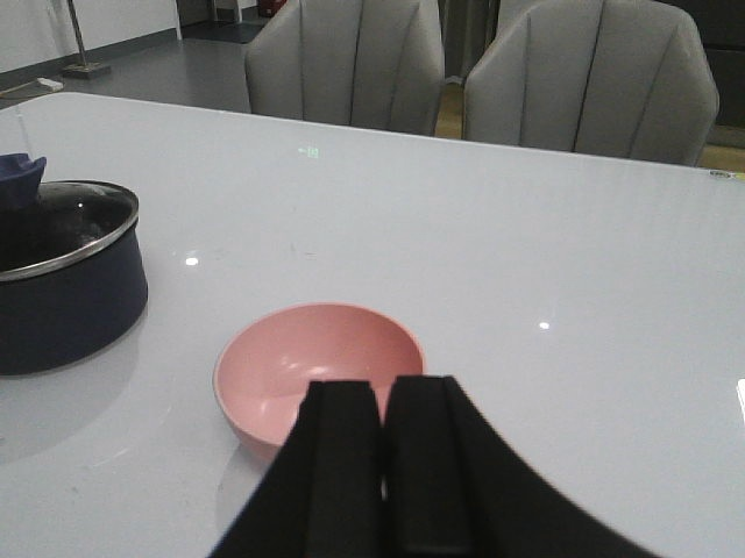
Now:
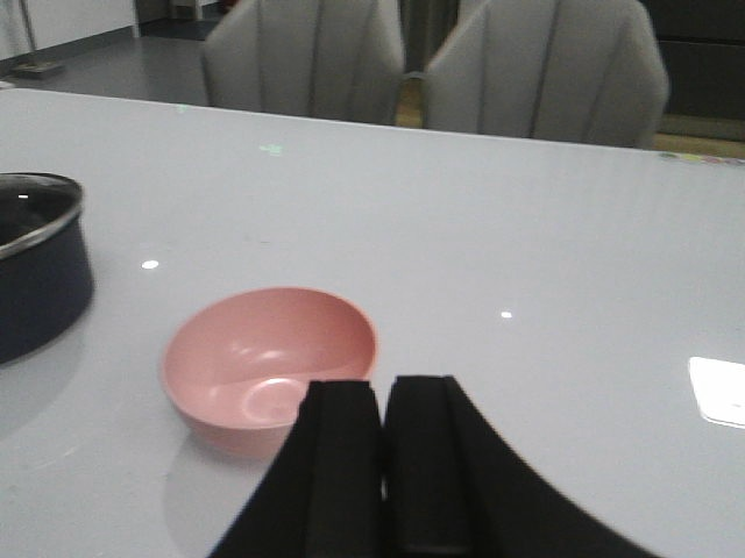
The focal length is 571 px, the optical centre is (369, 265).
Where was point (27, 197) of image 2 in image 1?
[84, 205]
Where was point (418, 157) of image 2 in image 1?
[459, 169]
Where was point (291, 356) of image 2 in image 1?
[338, 372]
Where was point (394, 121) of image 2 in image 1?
[433, 129]
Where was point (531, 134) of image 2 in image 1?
[573, 146]
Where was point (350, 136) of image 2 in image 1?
[392, 146]
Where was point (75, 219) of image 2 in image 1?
[131, 228]
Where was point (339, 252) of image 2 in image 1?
[381, 265]
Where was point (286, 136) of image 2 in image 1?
[329, 145]
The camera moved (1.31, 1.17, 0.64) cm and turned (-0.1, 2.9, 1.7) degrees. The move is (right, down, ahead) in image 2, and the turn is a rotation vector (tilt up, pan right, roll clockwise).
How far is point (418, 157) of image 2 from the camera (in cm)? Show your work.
In image 1: (459, 169)
Lens distortion: small
Without the rotation = (459, 169) rotated by (0.1, -2.9, -1.7) degrees = (427, 166)
Shift in x = 427 - 418 = 9 px, too small to triangulate
Depth ≈ 78.7 cm
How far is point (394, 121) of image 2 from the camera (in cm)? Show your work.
In image 1: (433, 129)
Lens distortion: small
Without the rotation = (433, 129) rotated by (0.1, -2.9, -1.7) degrees = (400, 127)
Shift in x = 400 - 394 = 6 px, too small to triangulate
Depth ≈ 122.1 cm
